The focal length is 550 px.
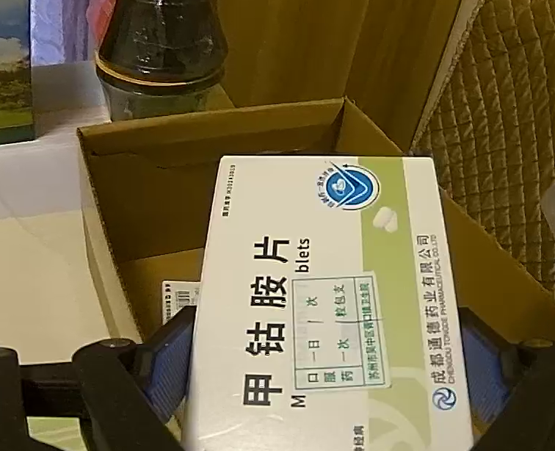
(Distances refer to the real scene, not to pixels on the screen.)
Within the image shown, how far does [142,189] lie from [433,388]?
29.4cm

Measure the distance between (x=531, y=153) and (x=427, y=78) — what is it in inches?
11.85

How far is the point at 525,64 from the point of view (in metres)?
0.70

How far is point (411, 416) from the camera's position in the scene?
0.12 metres

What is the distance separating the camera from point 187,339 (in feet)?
0.44

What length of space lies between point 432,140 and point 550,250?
28.0 cm

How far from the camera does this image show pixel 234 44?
73.2 cm

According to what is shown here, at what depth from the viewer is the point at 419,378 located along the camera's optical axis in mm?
126

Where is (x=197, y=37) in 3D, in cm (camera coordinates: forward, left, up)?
(47.3, 7.5, 16.8)

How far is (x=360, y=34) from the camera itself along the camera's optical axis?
81.5cm

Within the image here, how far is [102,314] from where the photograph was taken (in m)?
0.38

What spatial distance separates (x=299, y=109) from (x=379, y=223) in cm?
25.9

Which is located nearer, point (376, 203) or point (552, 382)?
point (552, 382)

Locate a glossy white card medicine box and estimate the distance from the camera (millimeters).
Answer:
(332, 305), 139 millimeters

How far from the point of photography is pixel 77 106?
57.5 cm

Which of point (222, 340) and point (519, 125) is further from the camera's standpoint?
point (519, 125)

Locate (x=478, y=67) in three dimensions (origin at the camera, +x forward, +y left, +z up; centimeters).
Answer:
(77.1, -30.3, 23.8)

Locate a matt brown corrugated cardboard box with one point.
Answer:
(141, 188)

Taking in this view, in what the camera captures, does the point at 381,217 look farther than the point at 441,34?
No
